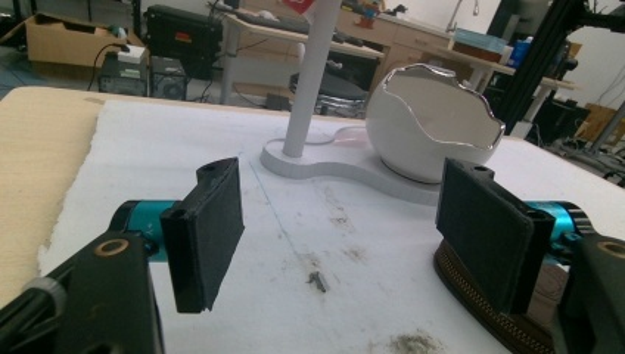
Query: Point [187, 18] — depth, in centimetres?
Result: 241.9 cm
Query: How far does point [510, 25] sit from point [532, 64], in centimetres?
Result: 141.0 cm
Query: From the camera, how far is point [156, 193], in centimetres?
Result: 23.5 cm
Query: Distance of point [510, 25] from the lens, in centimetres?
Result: 242.8 cm
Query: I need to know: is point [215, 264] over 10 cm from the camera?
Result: no
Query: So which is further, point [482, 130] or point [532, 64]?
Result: point [532, 64]
